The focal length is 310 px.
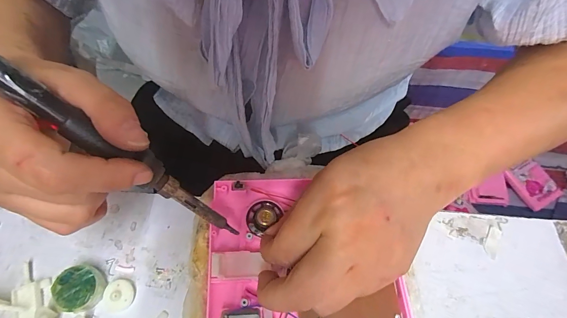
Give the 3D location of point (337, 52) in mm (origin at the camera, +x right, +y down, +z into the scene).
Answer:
(38, -75, 222)

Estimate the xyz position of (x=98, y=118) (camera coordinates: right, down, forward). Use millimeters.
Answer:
(-94, -20, 152)

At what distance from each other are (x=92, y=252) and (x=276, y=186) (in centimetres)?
16.4

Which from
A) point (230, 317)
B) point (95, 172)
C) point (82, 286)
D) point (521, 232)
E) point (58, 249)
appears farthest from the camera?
point (521, 232)

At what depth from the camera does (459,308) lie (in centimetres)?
24.4

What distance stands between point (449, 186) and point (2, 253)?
0.34 m

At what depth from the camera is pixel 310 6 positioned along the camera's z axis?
7.98 inches

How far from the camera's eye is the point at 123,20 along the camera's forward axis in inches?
9.03

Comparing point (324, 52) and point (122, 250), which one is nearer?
point (324, 52)

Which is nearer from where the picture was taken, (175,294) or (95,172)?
(95,172)

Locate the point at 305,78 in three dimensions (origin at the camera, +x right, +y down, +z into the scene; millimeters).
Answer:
(16, -61, 238)

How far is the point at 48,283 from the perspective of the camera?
0.23 metres

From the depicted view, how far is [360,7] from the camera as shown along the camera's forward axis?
20.1cm

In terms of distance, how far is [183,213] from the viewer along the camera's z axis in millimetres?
265

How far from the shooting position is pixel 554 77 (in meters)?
0.23

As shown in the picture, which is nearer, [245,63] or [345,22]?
[345,22]

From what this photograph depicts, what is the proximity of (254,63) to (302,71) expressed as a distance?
36 millimetres

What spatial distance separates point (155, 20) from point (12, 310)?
237 millimetres

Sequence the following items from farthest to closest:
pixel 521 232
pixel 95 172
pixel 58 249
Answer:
pixel 521 232 → pixel 58 249 → pixel 95 172

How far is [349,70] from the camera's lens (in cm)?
23.4

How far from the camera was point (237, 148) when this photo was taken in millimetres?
317

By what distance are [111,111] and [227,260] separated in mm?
121

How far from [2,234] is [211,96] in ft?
0.70
